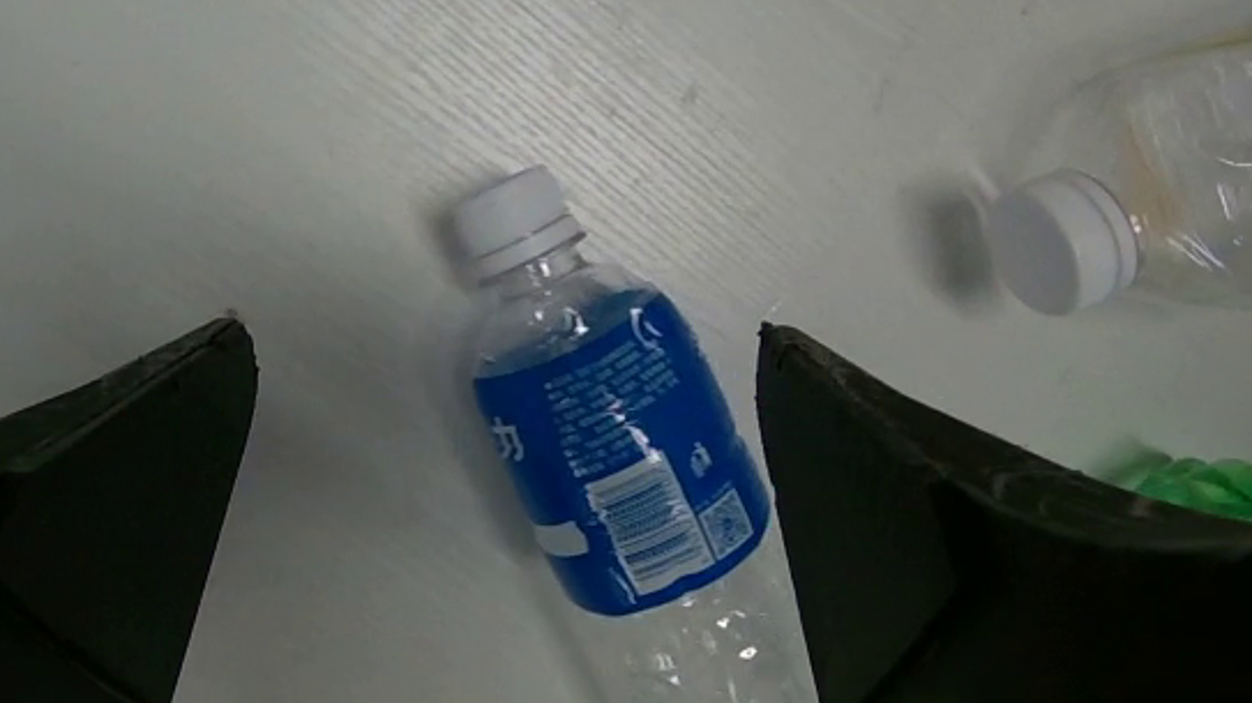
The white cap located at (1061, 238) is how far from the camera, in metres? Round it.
0.25 m
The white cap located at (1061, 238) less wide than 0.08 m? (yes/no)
yes
